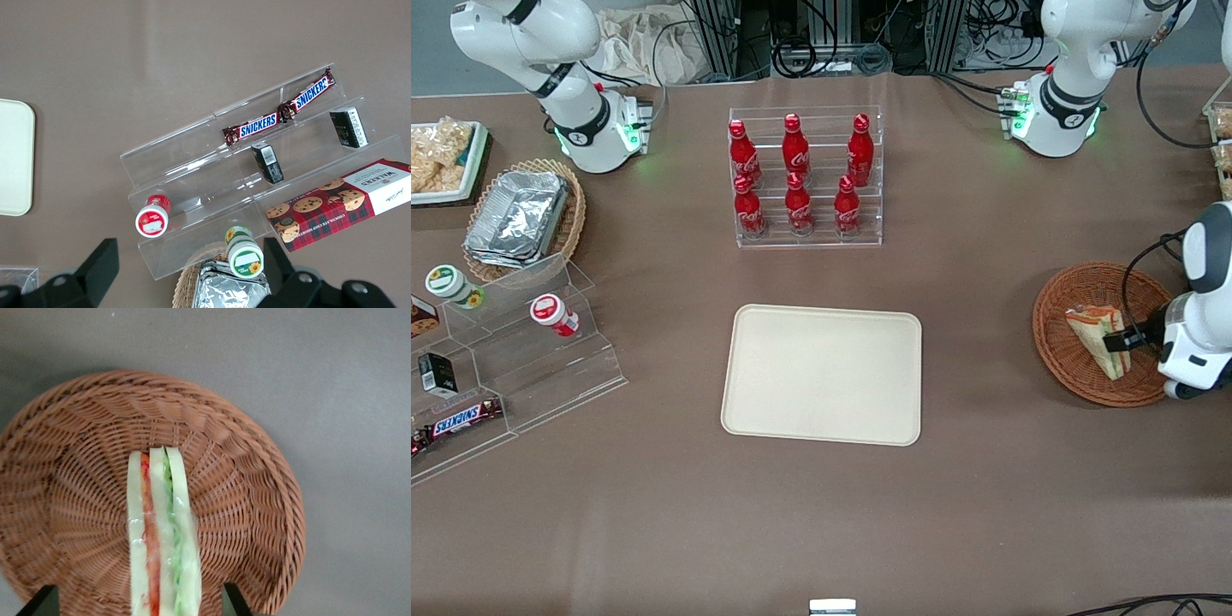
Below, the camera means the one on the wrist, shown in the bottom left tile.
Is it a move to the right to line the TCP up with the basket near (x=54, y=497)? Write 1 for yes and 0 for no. 0
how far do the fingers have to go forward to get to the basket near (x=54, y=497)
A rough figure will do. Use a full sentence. For the fingertips to be even with the basket near (x=54, y=497), the arm must advance 14 centimeters.
